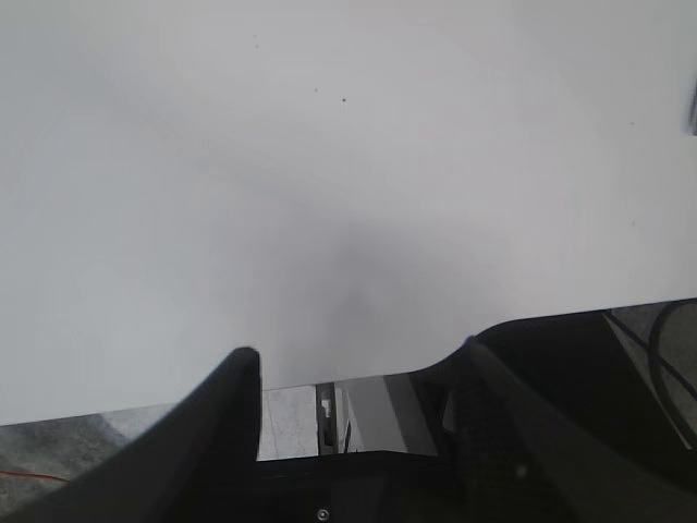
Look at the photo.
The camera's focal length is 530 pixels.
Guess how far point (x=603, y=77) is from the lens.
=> 285 mm
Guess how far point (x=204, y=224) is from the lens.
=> 285 mm
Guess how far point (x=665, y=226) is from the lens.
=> 308 mm
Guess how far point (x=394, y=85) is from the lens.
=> 277 mm
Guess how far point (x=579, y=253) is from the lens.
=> 307 mm
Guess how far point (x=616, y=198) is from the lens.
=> 301 mm
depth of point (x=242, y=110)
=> 273 mm
